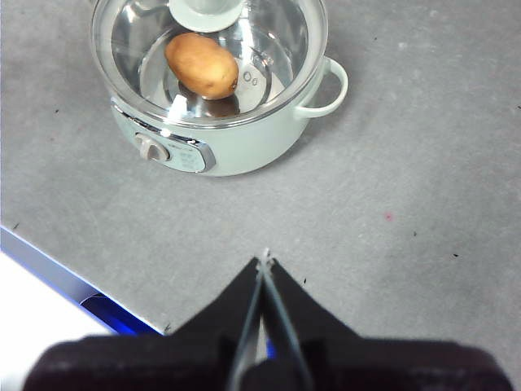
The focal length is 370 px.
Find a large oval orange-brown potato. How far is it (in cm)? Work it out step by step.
Pixel: (205, 67)
Opposite edges: (175, 37), (231, 93)
Apparent size = √((231 - 175)² + (93 - 37)²) = 79 px
True size ≈ 8.9 cm
Depth = focal length × true size / apparent size = 370 × 8.9 / 79 = 41.7 cm
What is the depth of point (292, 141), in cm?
44.1
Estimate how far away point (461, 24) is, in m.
0.56
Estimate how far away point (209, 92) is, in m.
0.41
